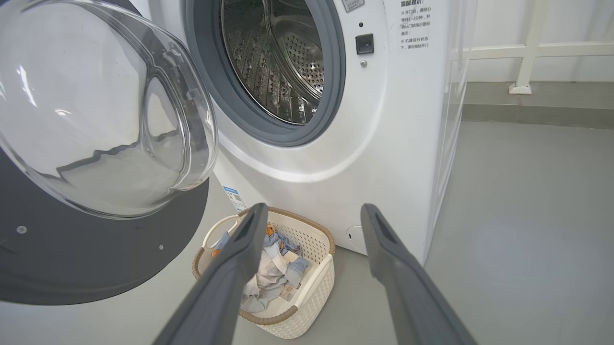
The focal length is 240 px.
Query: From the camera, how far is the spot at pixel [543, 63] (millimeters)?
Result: about 826 mm
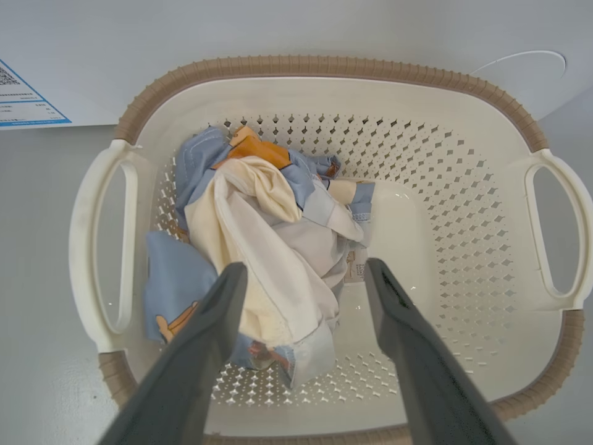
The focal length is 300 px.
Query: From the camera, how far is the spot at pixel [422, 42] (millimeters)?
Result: about 211 mm
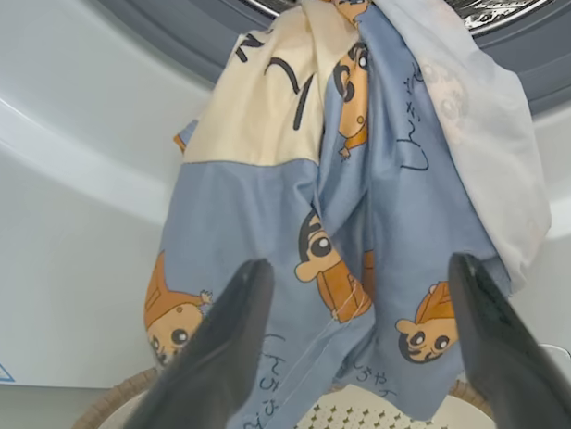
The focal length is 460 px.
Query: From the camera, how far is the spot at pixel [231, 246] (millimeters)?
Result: about 198 mm
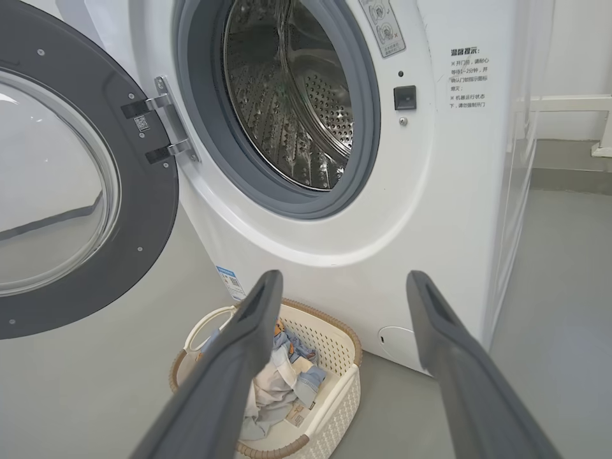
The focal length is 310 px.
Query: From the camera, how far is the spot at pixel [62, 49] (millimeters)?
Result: about 412 mm
